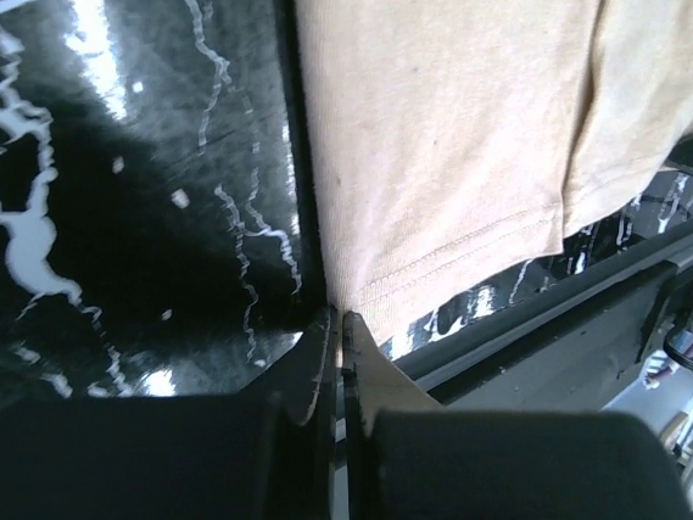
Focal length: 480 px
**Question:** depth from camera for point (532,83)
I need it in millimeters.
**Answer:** 162mm

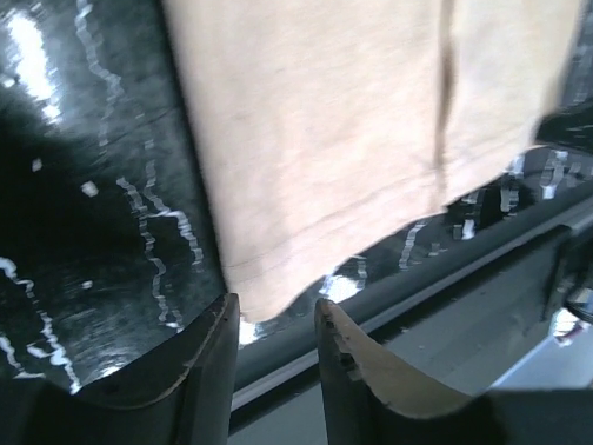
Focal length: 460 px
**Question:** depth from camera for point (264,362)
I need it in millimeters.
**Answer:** 207mm

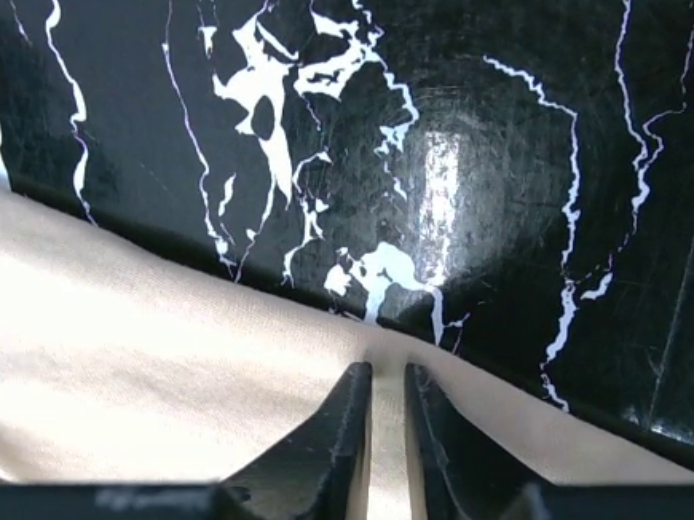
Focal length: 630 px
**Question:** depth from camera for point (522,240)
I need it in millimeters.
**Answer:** 128mm

